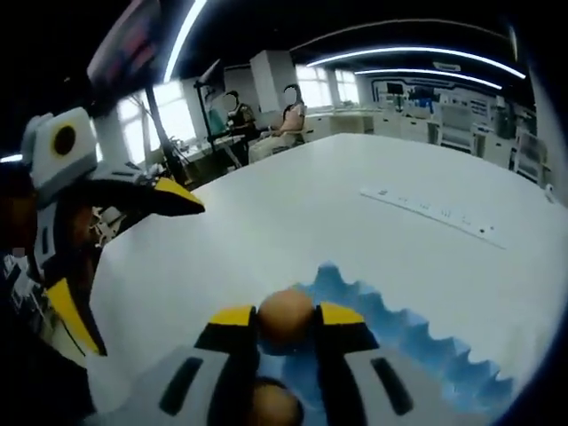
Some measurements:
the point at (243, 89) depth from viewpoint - 3.64 m
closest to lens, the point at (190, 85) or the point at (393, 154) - the point at (393, 154)
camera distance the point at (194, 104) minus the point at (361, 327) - 3.18 m
